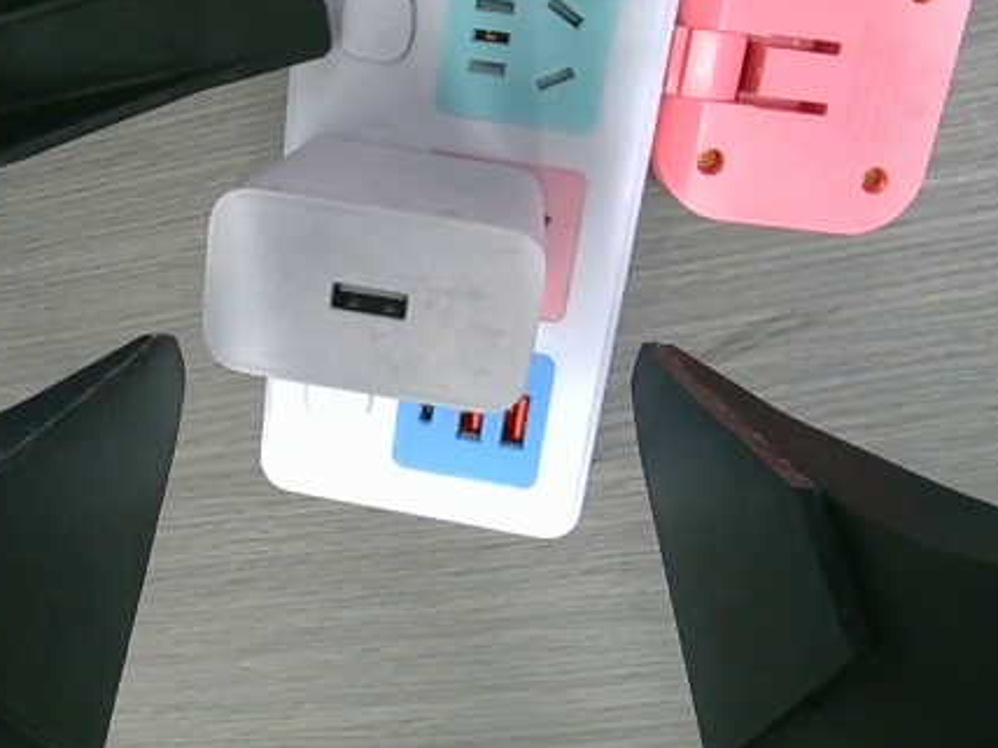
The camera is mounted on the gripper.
Q1. Pushing the white charger plug over toward the pink cube adaptor: left or right, camera view?
A1. right

Q2. If a hook dragged the pink cube adaptor horizontally until it lined up with the picture's centre, would it move right or left?
A2. left

